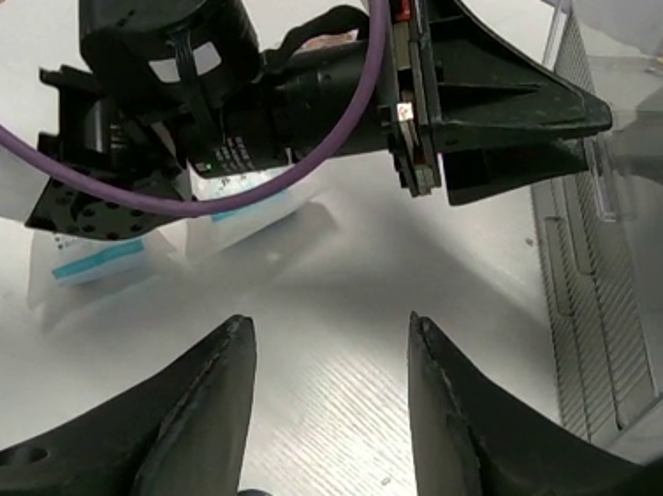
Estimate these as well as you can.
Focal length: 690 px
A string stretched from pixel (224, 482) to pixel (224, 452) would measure 0.2 inches.
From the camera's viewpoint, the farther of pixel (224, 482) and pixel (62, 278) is pixel (62, 278).
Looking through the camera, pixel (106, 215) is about 14.1 inches away.
